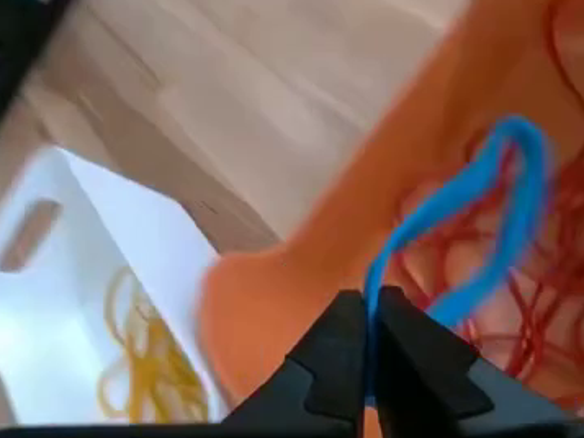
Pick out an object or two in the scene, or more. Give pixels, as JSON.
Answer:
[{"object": "blue rubber band", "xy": [476, 221]}]

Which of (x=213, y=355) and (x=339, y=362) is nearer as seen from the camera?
(x=339, y=362)

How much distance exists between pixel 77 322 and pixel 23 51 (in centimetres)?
26.1

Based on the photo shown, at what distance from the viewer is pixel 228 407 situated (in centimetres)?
19.2

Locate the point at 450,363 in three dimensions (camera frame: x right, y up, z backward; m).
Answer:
(0.022, -0.020, -0.071)

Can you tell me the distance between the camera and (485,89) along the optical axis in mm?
227

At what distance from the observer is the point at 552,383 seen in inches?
7.80

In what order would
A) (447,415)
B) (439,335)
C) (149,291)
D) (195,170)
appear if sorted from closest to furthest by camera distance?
(447,415) < (439,335) < (149,291) < (195,170)

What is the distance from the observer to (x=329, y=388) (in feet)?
0.21

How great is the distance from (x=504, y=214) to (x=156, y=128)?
0.809ft

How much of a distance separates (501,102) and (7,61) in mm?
430

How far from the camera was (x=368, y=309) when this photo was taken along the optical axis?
0.10m

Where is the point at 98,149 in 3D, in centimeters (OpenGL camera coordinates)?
(-14.4, 5.2, -40.8)

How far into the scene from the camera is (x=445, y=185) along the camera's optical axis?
9.33 inches

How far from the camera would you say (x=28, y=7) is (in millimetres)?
465

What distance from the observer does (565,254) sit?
0.20 meters

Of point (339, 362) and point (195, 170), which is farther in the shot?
point (195, 170)

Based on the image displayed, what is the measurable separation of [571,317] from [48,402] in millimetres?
286
